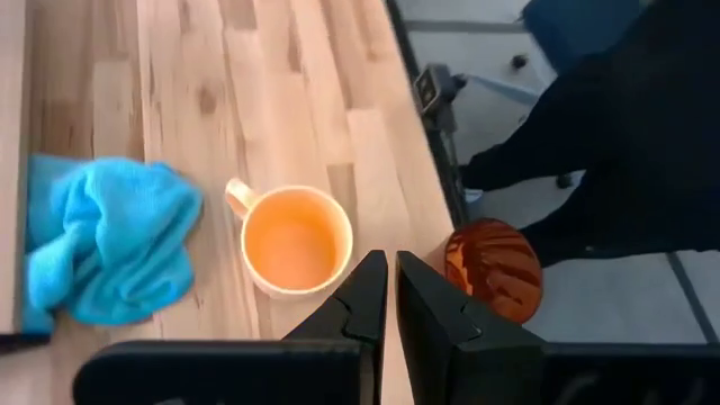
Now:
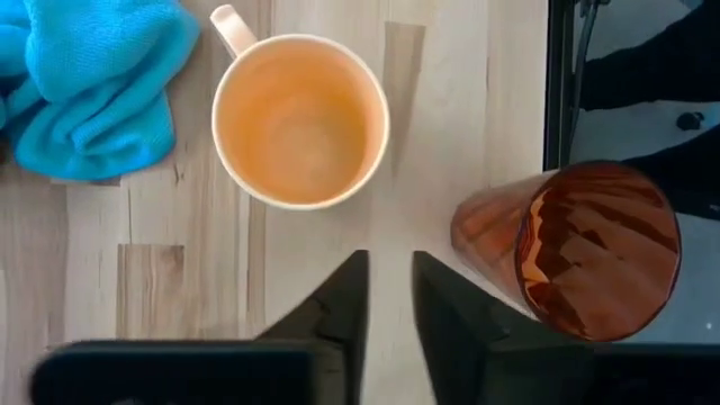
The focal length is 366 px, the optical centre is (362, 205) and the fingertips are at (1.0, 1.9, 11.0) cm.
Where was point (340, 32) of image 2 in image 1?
[299, 178]
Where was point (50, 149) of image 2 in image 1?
[99, 303]
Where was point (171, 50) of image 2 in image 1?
[187, 213]
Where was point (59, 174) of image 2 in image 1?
[106, 322]
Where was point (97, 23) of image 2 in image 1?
[142, 204]
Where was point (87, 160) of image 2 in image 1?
[128, 306]
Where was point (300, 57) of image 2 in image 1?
[285, 200]
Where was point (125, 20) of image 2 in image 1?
[159, 199]
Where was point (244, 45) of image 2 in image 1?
[252, 200]
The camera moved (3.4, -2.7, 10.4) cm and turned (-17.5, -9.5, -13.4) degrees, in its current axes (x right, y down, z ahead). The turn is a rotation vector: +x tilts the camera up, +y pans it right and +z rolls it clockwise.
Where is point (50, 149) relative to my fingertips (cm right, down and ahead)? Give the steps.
Same point in image 1: (99, 303)
Lens distortion: small
Corrected for the turn = (99, 303) rotated by (17.5, 9.5, 13.4) degrees = (182, 136)
Shift in x = 182 - 50 = 132 px
Pixels from centre = 182 - 362 = -180 px
Depth = (focal length · move right - pixels from centre · move ahead) / shift = (366 · 3.4 - (-180) · 10.4) / 132 = (1244.4 - (-1872)) / 132 = 3116.4 / 132 = 23.6 cm
Right of the camera ≈ -20.5 cm
Down from the camera ≈ -3.7 cm
Offset = (right, down, depth) - fingertips = (-20.5, -3.7, 23.6) - (1.0, 1.9, 11.0) = (-21.5, -5.6, 12.6) cm
Between the fingers? no
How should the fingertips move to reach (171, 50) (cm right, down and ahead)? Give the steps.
Same point in image 1: (187, 213)
Lens distortion: small
Corrected for the turn = (187, 213) rotated by (17.5, 9.5, 13.4) degrees = (265, 68)
Shift in x = 265 - 171 = 94 px
Pixels from centre = 265 - 362 = -97 px
Depth = (focal length · move right - pixels from centre · move ahead) / shift = (366 · 3.4 - (-97) · 10.4) / 94 = (1244.4 - (-1008.8)) / 94 = 2253.2 / 94 = 24.0 cm
Right of the camera ≈ -12.7 cm
Down from the camera ≈ -10.3 cm
Offset = (right, down, depth) - fingertips = (-12.7, -10.3, 24.0) - (1.0, 1.9, 11.0) = (-13.7, -12.2, 13.0) cm
Between the fingers? no
